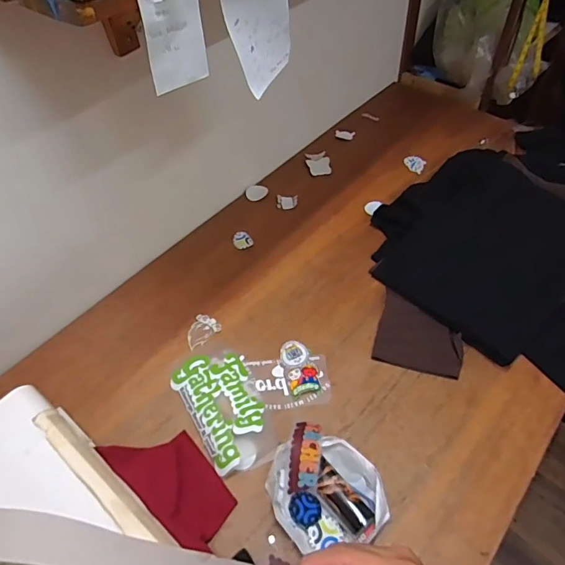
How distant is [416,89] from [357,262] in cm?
88.4

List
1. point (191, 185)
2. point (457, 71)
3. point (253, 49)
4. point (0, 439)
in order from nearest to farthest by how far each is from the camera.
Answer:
point (253, 49) → point (0, 439) → point (191, 185) → point (457, 71)

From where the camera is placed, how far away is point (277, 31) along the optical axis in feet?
1.998

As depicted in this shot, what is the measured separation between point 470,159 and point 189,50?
0.926 m

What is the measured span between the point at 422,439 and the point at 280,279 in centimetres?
45.4

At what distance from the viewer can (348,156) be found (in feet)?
4.344

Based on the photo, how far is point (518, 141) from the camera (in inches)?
52.44

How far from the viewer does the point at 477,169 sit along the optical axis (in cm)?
114.0

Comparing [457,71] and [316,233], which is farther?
[457,71]

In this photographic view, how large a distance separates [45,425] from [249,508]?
356 millimetres

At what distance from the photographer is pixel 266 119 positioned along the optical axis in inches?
46.66

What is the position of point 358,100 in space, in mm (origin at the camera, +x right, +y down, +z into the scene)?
(250, -598, 1442)

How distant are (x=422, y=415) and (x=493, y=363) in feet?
0.628

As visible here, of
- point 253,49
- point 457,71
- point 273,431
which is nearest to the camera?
point 253,49

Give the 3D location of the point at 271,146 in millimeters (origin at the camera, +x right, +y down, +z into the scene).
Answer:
(-32, -382, 1236)

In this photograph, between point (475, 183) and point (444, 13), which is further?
point (444, 13)

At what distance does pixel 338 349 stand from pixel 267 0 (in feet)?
2.046

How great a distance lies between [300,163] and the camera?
4.295 feet

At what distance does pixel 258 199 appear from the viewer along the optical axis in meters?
1.226

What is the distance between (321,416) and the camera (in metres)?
0.833

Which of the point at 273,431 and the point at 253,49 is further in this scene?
the point at 273,431

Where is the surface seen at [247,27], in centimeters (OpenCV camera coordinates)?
(-4.5, -32.7, 56.4)

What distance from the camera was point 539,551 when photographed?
4.473 feet
